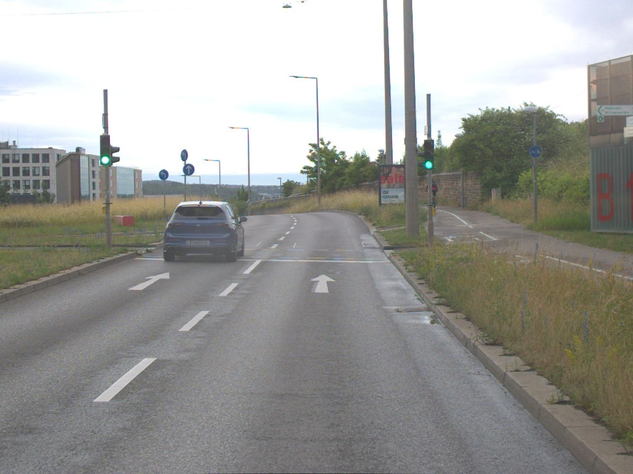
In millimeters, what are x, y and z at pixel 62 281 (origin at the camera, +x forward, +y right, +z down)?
(24038, -4513, 777)

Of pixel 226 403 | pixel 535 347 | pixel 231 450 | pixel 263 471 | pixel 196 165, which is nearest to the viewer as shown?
pixel 263 471

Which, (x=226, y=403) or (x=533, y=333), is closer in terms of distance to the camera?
(x=226, y=403)

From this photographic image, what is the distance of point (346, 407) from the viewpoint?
10.3 metres

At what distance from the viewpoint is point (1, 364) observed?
1260cm

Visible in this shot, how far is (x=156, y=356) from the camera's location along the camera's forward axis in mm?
13289

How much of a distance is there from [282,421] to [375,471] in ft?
6.13

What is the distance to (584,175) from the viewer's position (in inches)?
2298

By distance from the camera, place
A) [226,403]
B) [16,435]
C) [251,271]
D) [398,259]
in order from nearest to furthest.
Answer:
[16,435]
[226,403]
[251,271]
[398,259]

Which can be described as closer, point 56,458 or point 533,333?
point 56,458

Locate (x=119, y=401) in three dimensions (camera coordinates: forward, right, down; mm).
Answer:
(10332, -1505, 1246)

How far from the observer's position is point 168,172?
77.0 metres

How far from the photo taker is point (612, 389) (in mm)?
8869

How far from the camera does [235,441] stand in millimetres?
8689

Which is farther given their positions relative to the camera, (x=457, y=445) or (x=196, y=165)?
(x=196, y=165)

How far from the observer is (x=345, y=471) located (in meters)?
7.77

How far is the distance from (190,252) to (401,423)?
22.3 metres

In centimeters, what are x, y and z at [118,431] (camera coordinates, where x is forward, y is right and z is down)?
(899, -131, 129)

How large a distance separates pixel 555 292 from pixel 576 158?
5154 cm

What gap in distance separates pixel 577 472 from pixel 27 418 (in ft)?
12.9

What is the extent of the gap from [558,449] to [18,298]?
13603mm

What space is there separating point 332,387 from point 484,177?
63.3 meters

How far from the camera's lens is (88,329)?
15854 mm
